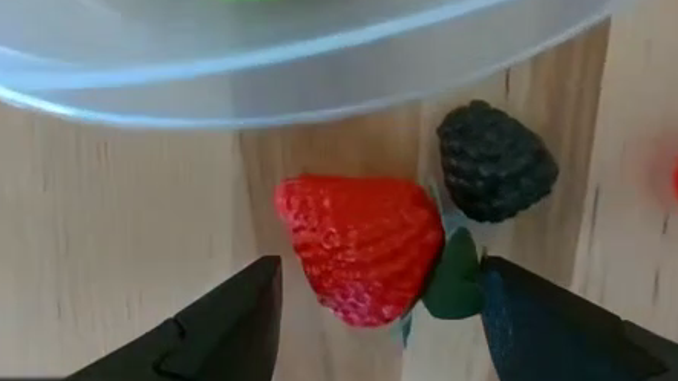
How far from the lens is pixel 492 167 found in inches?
4.05

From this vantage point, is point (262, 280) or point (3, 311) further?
point (3, 311)

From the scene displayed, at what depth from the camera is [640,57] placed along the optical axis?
0.12 meters

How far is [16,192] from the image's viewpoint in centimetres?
11.2

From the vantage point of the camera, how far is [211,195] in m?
0.12

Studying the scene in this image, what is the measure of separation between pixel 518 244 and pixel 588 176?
24 millimetres

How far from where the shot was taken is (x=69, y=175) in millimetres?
112

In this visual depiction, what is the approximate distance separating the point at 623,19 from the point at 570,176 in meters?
0.04

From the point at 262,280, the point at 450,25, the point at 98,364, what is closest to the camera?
the point at 98,364

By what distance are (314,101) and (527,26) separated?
2.04 inches

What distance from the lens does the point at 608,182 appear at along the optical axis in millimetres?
123

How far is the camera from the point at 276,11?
0.353 ft

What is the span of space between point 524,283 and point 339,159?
4.9cm

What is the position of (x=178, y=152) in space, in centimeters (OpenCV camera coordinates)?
(-3.6, -0.9, 11.3)

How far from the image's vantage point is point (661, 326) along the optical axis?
0.13 metres

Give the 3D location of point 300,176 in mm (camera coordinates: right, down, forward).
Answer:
(-9, -3, 113)

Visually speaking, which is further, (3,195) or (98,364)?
(3,195)

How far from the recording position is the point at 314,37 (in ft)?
0.36

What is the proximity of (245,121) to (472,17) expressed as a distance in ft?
0.18

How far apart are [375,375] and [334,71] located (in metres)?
0.08

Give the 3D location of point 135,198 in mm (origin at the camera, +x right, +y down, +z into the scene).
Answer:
(-47, 2, 114)

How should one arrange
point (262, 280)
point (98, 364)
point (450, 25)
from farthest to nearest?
point (450, 25) → point (262, 280) → point (98, 364)

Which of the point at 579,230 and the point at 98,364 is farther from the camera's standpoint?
the point at 579,230
